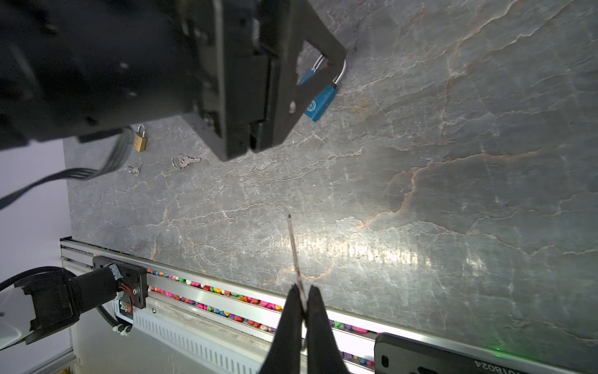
what depth is the spot at pixel 313,259 at
In millimetres, please.
229 millimetres
what depth is the spot at pixel 508,277 at
In millimetres, please.
157 millimetres
what depth is the spot at pixel 67,244 at
In millimetres, please.
556 millimetres
what depth is the key at 185,161 at
In millimetres, please.
317 millimetres
what depth is the spot at pixel 88,303 at
In millimetres, please.
365 millimetres
what depth is the spot at pixel 274,318 at
In millimetres, please.
74 millimetres
